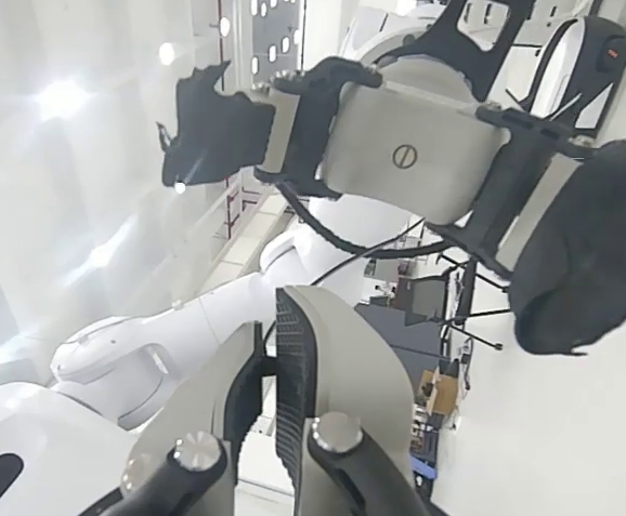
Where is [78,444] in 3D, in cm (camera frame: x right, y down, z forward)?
(-19.7, 15.7, 36.8)

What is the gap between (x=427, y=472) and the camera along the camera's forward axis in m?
4.882

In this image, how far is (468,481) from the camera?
3.603 metres

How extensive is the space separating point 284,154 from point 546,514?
2608 mm

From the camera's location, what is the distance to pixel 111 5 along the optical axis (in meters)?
5.647

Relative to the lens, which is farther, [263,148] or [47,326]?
[47,326]

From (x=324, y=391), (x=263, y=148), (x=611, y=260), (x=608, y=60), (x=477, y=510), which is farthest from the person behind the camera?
(x=477, y=510)

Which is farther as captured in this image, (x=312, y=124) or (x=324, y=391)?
(x=312, y=124)

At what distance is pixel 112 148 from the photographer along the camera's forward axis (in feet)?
19.014

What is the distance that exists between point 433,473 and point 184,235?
471.8 centimetres

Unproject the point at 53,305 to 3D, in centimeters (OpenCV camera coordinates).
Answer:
(-298.7, 56.4, 520.2)

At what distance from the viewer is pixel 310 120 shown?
0.564ft

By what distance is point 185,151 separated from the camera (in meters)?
0.134

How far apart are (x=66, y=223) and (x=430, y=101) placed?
585.1cm

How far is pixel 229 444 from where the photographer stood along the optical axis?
0.285ft

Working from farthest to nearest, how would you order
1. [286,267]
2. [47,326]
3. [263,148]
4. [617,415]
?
[47,326] → [617,415] → [286,267] → [263,148]

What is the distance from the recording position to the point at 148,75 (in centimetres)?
628.6

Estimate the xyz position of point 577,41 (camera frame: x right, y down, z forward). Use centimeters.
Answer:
(127.5, -103.1, 268.1)

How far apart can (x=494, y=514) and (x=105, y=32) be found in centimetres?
601.1

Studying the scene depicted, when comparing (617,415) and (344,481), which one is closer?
(344,481)

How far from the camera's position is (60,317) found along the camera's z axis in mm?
5289

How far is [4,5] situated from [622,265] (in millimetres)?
5820

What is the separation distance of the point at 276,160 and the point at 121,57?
6538 mm
